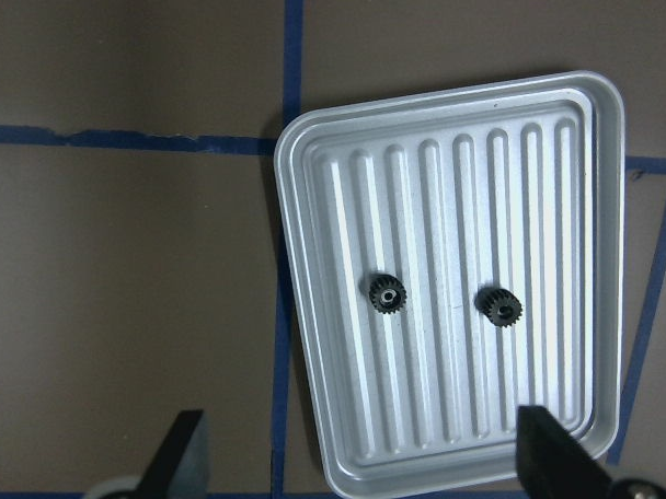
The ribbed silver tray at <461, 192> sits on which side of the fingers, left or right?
Looks like right.
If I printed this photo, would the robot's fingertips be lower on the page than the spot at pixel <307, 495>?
No.
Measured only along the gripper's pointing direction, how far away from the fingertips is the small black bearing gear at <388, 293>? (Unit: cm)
15 cm ahead.
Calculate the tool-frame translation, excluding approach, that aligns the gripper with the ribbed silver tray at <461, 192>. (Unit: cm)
Go 7 cm right and 7 cm up.
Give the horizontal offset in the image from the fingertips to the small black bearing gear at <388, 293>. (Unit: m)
From here, 0.03 m right.
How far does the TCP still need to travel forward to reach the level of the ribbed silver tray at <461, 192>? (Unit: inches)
Approx. 6 in.
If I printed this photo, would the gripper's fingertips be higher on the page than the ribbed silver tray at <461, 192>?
No.
